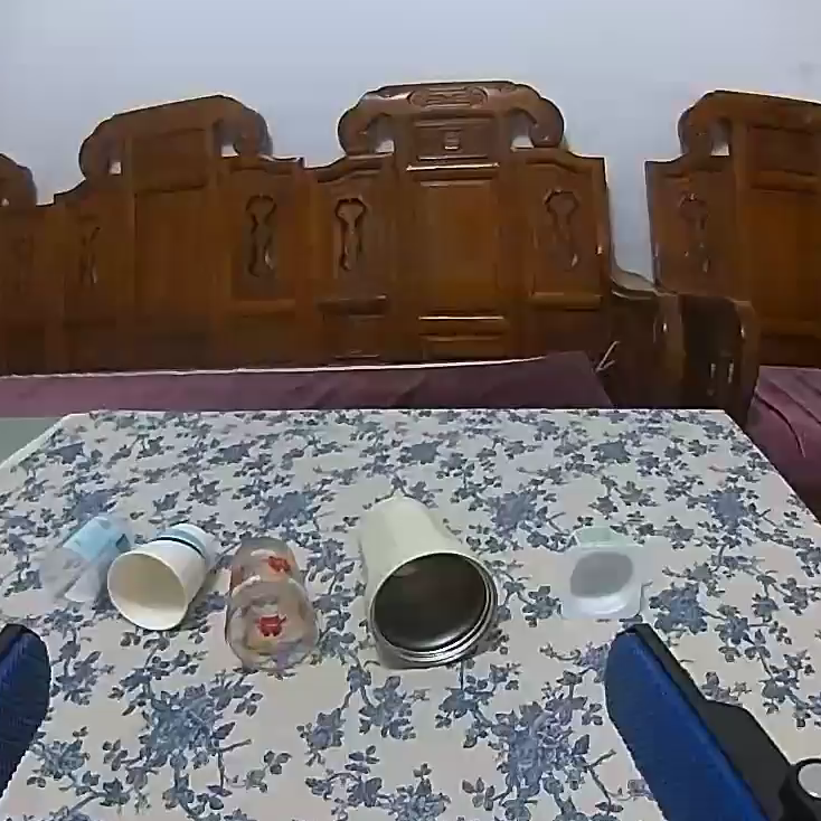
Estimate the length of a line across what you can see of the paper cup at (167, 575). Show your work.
True size ≈ 6.4 cm
Endpoints: (126, 552), (196, 592)
Apparent size = √((196 - 126)² + (592 - 552)²) = 81 px
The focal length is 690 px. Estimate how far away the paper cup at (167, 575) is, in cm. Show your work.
Depth = focal length · true size / apparent size = 690 · 6.4 / 81 = 54.5 cm
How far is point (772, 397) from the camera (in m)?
1.094
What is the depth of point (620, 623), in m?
0.487
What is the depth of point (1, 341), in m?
1.816
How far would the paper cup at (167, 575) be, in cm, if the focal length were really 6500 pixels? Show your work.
Depth = focal length · true size / apparent size = 6500 · 6.4 / 81 = 513.6 cm
